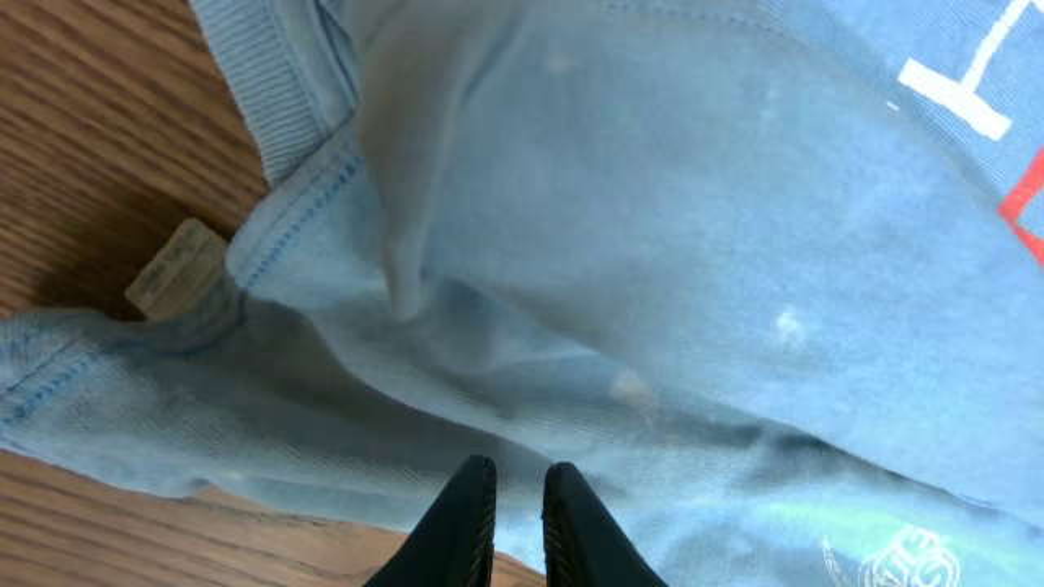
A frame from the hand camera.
Q1. To grasp the tan label, what opening width is needed in cm?
A1. 1.4 cm.

Q2. distance camera the tan label
A) 20.3 cm
B) 11.9 cm
A2. B) 11.9 cm

Q3. What's the range from the camera to the shirt?
A) 11.9 cm
B) 43.5 cm
C) 18.3 cm
D) 28.2 cm
A3. A) 11.9 cm

